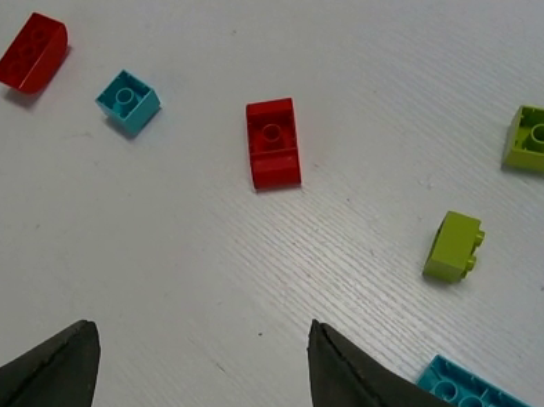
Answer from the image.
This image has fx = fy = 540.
Query: To bring the cyan lego near [443, 378] to the middle of the view, should the viewport pan right or left?
1) right
2) left
Result: 1) right
Query: Rejecting the object shown higher in the frame, which of the yellow-green lego near [450, 261] or the cyan lego near [443, 378] would be chosen?
1) the yellow-green lego
2) the cyan lego
Result: 2) the cyan lego
Query: To nudge the yellow-green lego near [450, 261] with the gripper, which way should the gripper head, right or left, from the camera's view?
1) left
2) right
Result: 2) right
Query: Which side should I shove the cyan lego near [443, 378] from, right or left, so it slides out of the frame across the more distant side edge?
1) left
2) right
Result: 2) right
